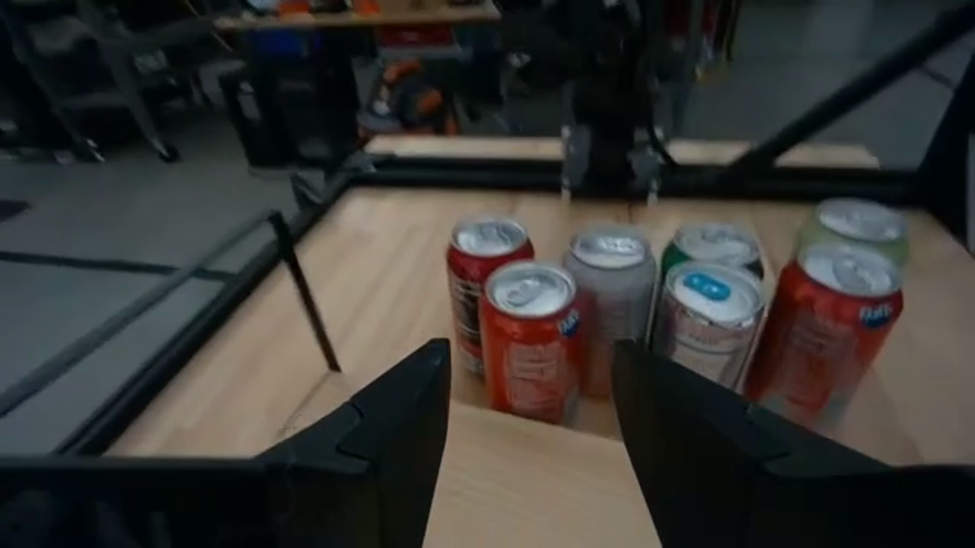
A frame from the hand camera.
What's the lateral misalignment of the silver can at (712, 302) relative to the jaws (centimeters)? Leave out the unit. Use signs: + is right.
10.9

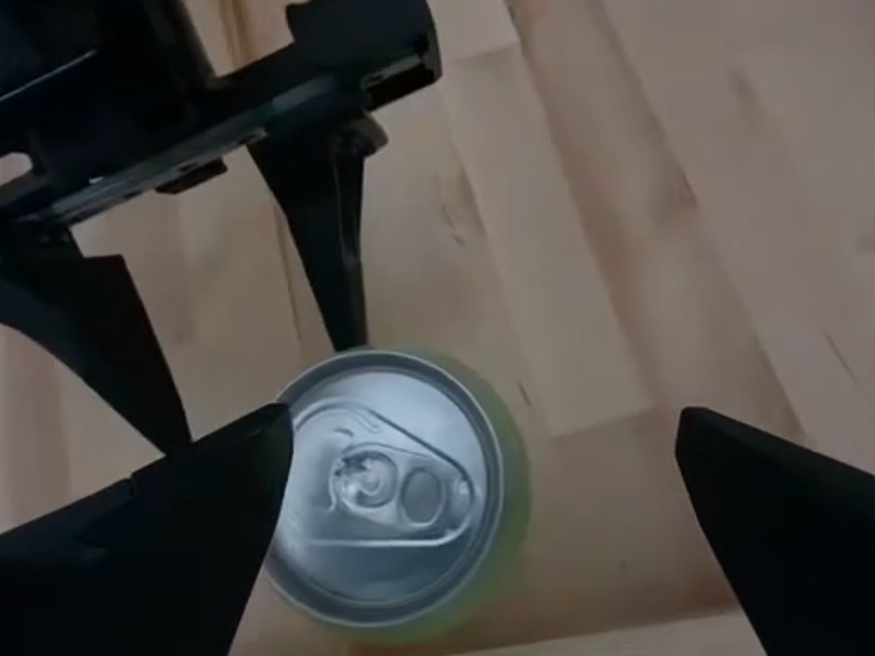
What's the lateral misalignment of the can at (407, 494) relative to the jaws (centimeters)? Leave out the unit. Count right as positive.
-1.6

